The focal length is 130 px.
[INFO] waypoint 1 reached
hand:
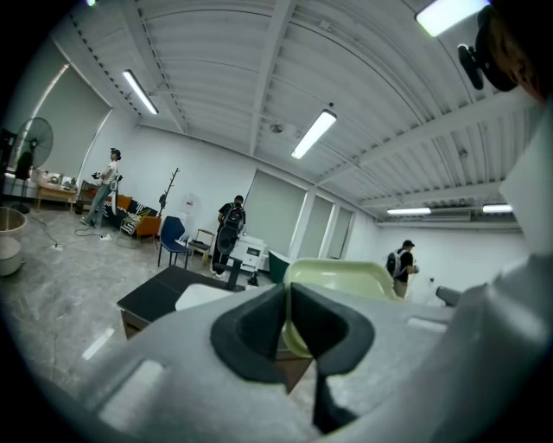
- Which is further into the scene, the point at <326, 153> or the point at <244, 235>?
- The point at <244, 235>.
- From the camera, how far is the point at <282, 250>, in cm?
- Around 346 cm.
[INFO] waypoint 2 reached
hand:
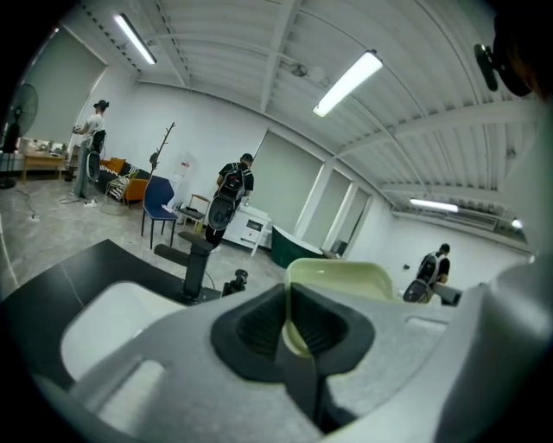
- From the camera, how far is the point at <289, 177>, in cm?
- Around 289 cm.
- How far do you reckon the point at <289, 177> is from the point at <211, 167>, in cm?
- Around 170 cm.
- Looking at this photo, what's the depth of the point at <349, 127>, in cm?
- Around 191 cm.
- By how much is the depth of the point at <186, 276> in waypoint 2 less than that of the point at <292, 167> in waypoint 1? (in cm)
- 292 cm.
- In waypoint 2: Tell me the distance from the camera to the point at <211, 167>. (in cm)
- Around 236 cm.
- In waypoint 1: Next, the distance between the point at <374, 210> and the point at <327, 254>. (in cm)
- Around 231 cm.
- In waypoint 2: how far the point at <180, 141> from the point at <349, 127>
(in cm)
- Around 327 cm.
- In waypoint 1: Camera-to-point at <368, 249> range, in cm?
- Around 419 cm.
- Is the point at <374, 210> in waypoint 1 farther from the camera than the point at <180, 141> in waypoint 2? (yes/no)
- Yes.
